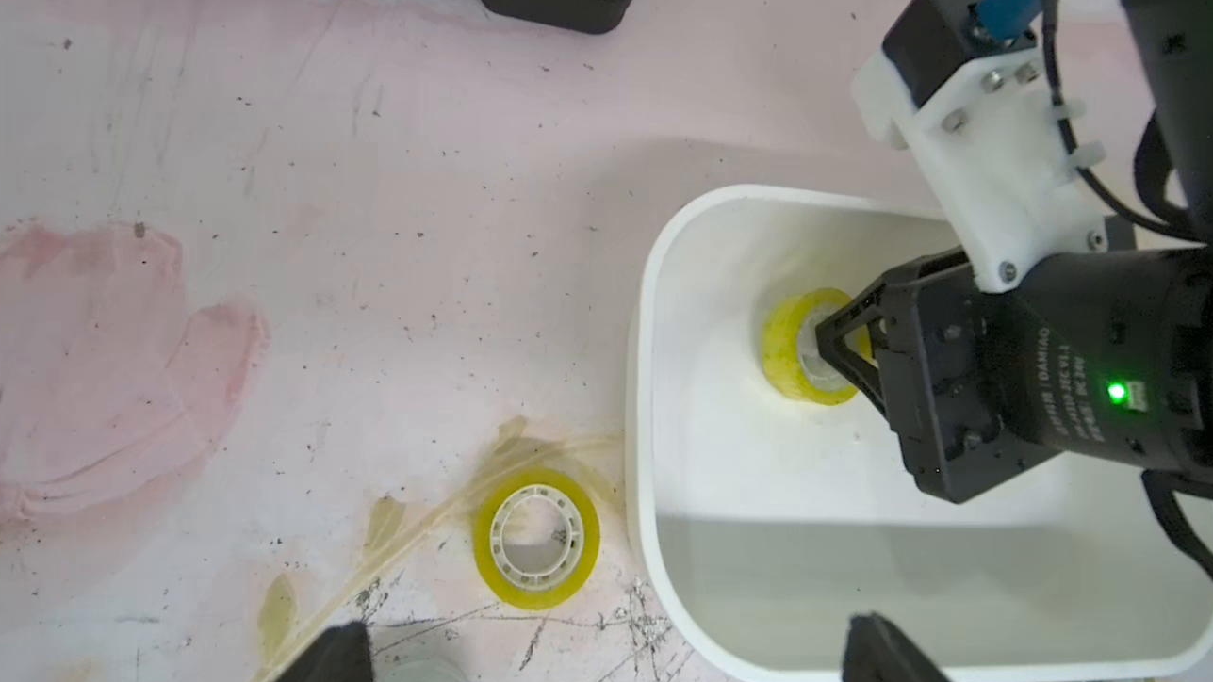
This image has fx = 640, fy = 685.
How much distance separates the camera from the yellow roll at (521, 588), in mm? The yellow roll at (521, 588) sits about 235 millimetres away.
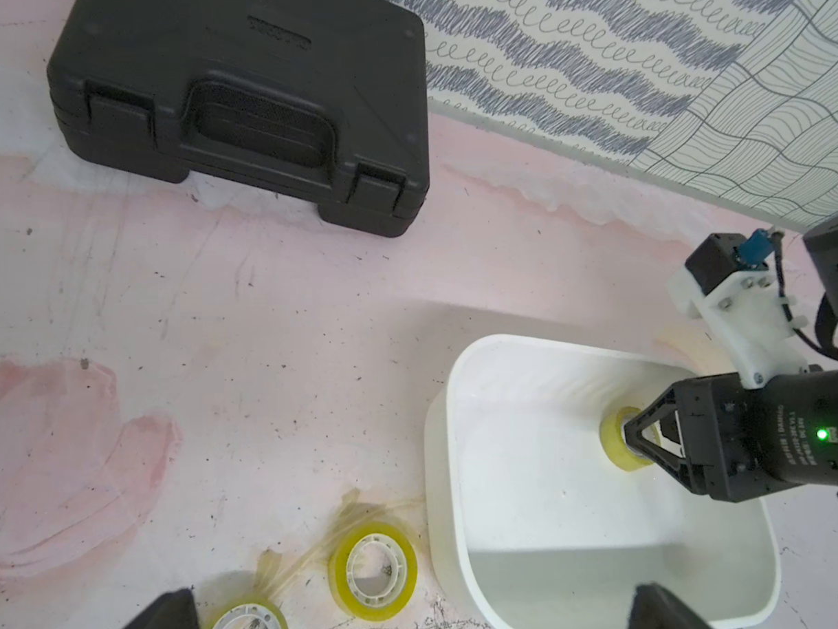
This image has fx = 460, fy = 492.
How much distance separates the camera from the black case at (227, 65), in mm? The black case at (227, 65) sits about 295 millimetres away.
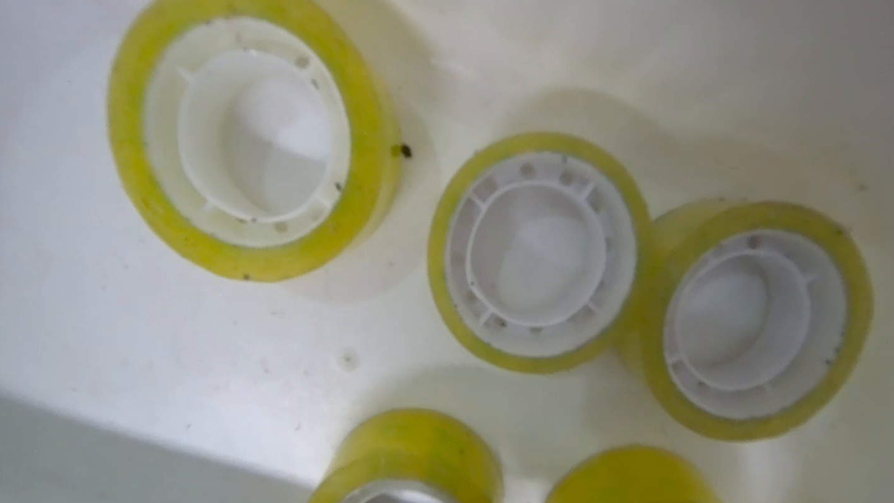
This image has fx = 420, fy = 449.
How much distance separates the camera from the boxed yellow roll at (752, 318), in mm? The boxed yellow roll at (752, 318) sits about 101 millimetres away.
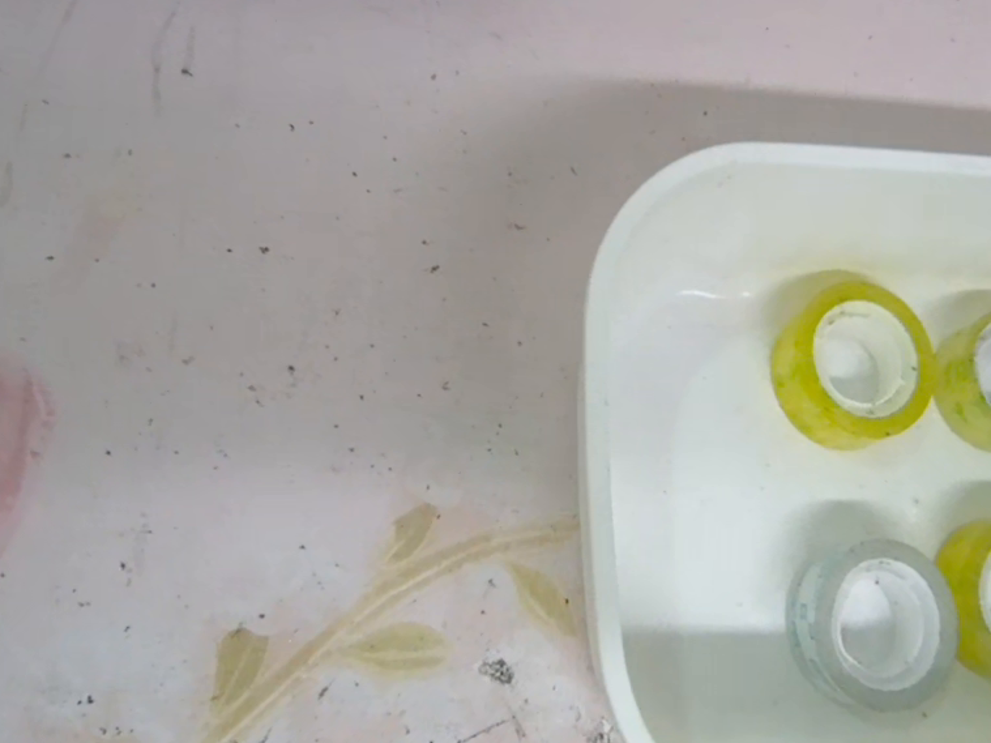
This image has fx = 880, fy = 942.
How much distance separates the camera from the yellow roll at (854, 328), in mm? The yellow roll at (854, 328) sits about 291 millimetres away.
